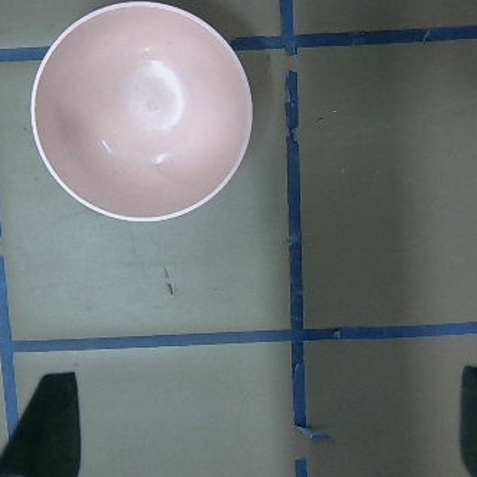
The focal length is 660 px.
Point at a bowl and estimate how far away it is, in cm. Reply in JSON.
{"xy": [141, 96], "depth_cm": 50.7}
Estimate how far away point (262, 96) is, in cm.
51.4
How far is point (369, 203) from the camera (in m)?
0.527
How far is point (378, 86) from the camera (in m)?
0.512
